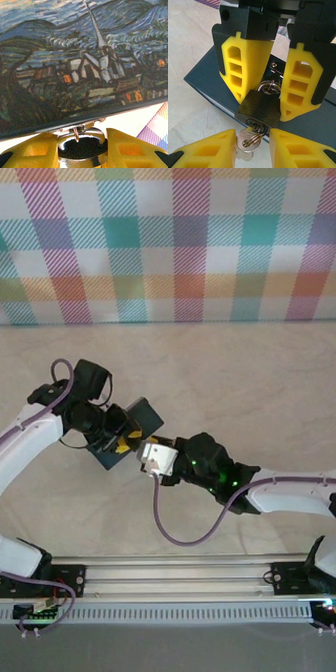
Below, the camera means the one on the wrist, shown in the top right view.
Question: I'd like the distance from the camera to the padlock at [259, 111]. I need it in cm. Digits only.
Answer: 10.1

